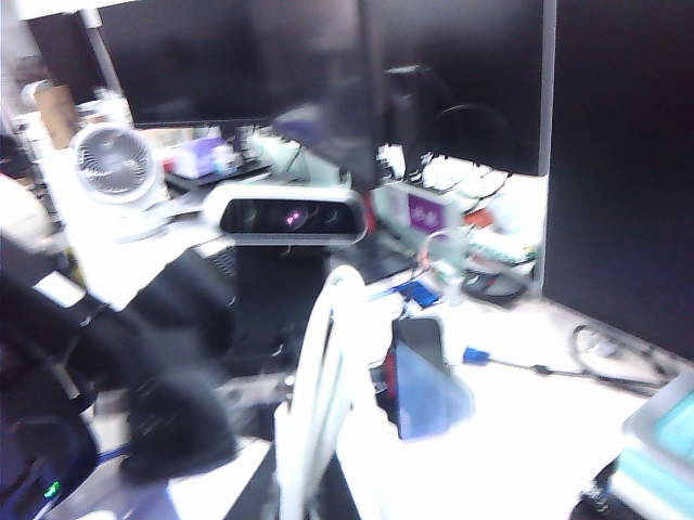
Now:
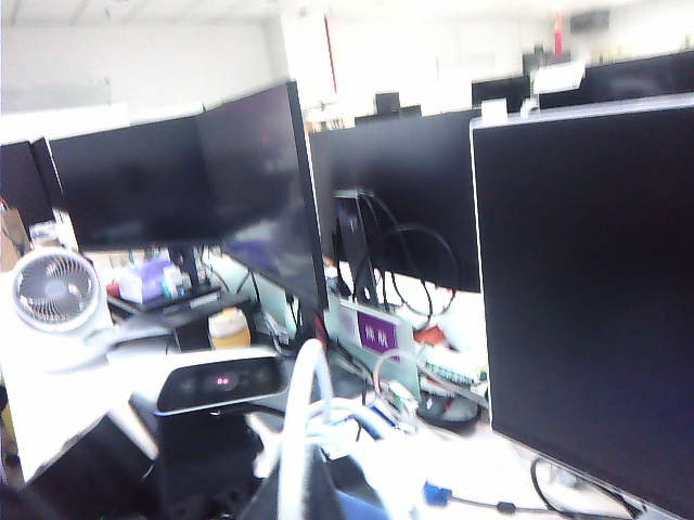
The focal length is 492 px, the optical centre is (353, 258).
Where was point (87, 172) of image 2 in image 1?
[135, 44]
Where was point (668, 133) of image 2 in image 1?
out of view
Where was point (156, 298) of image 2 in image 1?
[209, 174]
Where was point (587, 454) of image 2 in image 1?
[632, 318]
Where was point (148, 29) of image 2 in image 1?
out of view
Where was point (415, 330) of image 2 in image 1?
[464, 212]
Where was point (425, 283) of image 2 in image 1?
[478, 166]
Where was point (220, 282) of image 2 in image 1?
[270, 161]
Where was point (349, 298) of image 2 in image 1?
[399, 180]
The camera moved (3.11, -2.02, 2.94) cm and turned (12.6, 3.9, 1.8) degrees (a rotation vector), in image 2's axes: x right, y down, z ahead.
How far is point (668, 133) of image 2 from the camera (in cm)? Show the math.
In image 1: out of view, so can't triangulate
Estimated depth ≈ 31.3 cm
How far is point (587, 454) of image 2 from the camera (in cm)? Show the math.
In image 1: (632, 318)
Lens distortion: small
Corrected for the turn = (632, 318) rotated by (-12.6, -3.9, -1.8) degrees = (605, 420)
Shift in y = 420 - 454 = -34 px
Pixels from centre = 420 - 258 = 162 px
Depth = (focal length * move down - pixels from centre * move ahead) / shift = (492 * (-2.02) - 162 * 2.94) / (-34) = (-993.84 - 476.28) / (-34) = -1470.12 / (-34) = 43.2 cm
